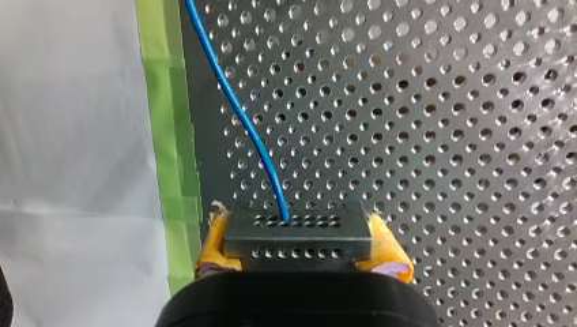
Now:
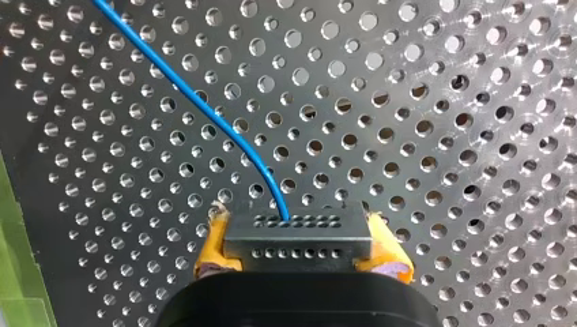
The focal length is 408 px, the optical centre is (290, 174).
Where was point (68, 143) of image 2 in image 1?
[240, 85]
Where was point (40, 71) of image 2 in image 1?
[230, 28]
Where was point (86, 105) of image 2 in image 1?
[260, 58]
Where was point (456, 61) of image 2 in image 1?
[551, 60]
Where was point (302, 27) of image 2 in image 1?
[439, 20]
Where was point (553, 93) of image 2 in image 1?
out of view
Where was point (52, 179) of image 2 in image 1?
[222, 110]
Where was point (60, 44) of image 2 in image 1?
[250, 10]
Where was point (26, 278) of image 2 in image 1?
[186, 181]
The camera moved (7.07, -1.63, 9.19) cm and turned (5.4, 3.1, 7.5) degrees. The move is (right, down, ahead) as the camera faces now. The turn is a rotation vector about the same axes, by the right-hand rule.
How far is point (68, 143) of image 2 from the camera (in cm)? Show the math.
Same point in image 1: (240, 85)
Lens distortion: small
With the camera's turn undone = (240, 85) rotated by (-5.4, -3.1, -7.5) degrees = (210, 133)
Parallax in x = 210 - 68 = 142 px
Pixels from centre = 210 - 290 = -80 px
Depth = (focal length × move right - pixels from centre × move ahead) / parallax = (408 × 7.07 - (-80) × 9.19) / 142 = (2884.56 - (-735.2)) / 142 = 3619.76 / 142 = 25.5 cm
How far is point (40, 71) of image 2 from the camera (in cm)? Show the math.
Same point in image 1: (230, 28)
Lens distortion: small
With the camera's turn undone = (230, 28) rotated by (-5.4, -3.1, -7.5) degrees = (193, 79)
Parallax in x = 193 - 40 = 153 px
Pixels from centre = 193 - 290 = -97 px
Depth = (focal length × move right - pixels from centre × move ahead) / parallax = (408 × 7.07 - (-97) × 9.19) / 153 = (2884.56 - (-891.43)) / 153 = 3775.99 / 153 = 24.7 cm
